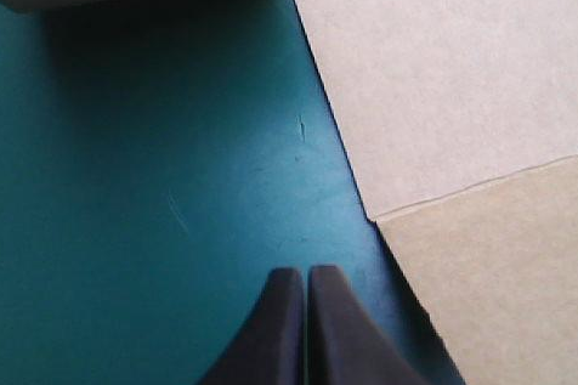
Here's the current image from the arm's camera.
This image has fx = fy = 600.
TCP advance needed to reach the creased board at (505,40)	125 millimetres
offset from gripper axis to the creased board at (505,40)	right by 77 millimetres, up by 31 millimetres
